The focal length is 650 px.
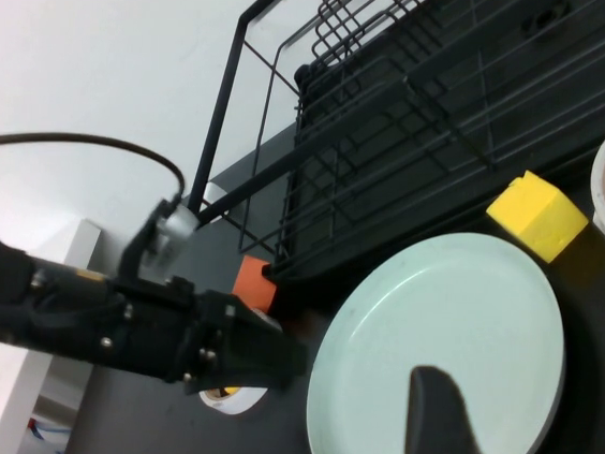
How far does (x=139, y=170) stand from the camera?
916mm

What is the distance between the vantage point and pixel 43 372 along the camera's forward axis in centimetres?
88.0

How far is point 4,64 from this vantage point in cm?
79.5

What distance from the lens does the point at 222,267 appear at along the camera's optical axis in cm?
67.5

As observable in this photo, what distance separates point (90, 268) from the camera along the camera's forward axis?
105.1 cm

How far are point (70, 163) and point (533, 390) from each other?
73.2 cm

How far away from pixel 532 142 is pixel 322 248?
193mm

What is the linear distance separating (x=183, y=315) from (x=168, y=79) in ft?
1.467

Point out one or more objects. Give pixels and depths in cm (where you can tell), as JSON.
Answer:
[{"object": "plate", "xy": [436, 341], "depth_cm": 43.6}, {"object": "orange block", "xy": [253, 281], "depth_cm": 58.4}, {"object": "rack", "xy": [404, 128]}]

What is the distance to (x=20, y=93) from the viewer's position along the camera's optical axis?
82.6 cm

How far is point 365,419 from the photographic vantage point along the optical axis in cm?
44.3

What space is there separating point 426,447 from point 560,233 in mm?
353

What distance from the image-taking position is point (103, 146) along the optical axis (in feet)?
2.903

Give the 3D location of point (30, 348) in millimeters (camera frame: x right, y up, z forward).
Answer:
(-166, -74, 397)

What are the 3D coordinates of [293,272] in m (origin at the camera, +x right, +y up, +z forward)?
(-0.008, -0.040, 0.578)

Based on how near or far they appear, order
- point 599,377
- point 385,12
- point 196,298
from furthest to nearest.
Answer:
point 385,12 > point 196,298 > point 599,377

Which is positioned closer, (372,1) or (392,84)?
(392,84)
